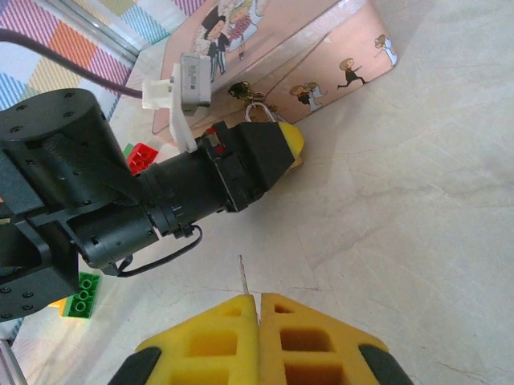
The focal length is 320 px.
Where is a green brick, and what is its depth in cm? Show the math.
Position in the image: (79, 304)
Opposite edges: (76, 316), (89, 274)
Size in the image = √((89 − 76)² + (316 − 274)²) = 44 px
True size ≈ 6.2 cm
Depth = focal length × true size / size in the image = 320 × 6.2 / 44 = 45.1 cm
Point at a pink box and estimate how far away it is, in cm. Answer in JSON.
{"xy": [303, 54], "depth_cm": 25.4}
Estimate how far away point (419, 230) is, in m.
0.213
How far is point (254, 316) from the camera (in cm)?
7.6
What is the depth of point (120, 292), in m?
0.432
